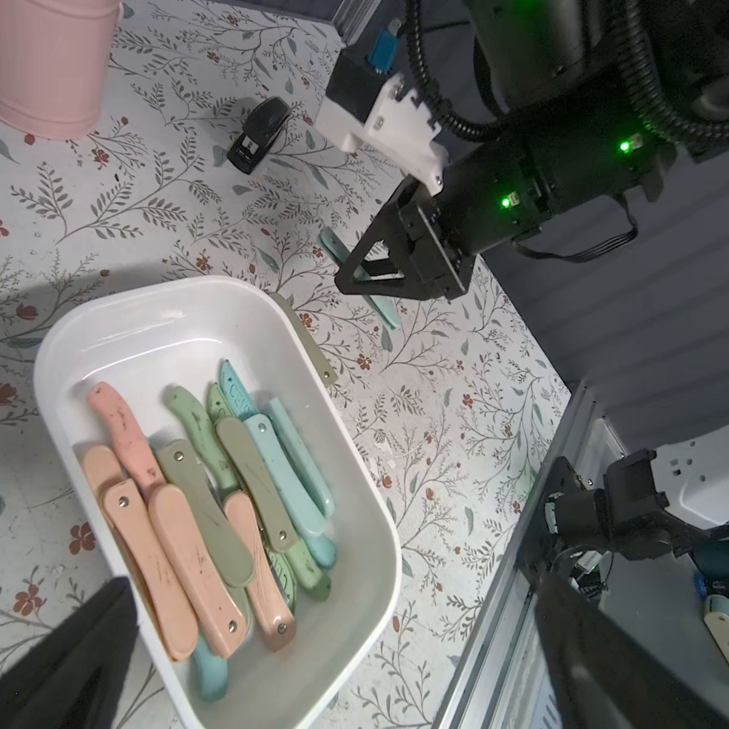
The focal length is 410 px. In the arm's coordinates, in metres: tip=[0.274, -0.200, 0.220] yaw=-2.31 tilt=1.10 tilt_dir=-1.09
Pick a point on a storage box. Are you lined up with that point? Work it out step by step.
Storage box: pixel (154, 338)
Where the gripper would land if lowered vertically: (140, 608)
Gap right in the image: about -0.029 m (measured in the arm's xy plane; from this camera angle, the point appears right of the landing spot)
Gap up in the image: about 0.163 m
Image right, in the arm's axes = (cos(yaw), sin(yaw)) = (cos(-2.31), sin(-2.31)) = (-0.674, -0.739)
Image up, in the arm's axes = (-sin(yaw), cos(yaw)) = (0.739, -0.674)
Move = gap right * image right + gap up * image up = -0.029 * (-0.674, -0.739) + 0.163 * (0.739, -0.674) = (0.140, -0.088) m
New position = tip + move = (0.274, -0.200) + (0.140, -0.088) = (0.414, -0.288) m
Distance to move = sqrt(0.140^2 + (-0.088)^2) = 0.165 m
Lined up (within 0.02 m)? 0.165 >= 0.02, so no
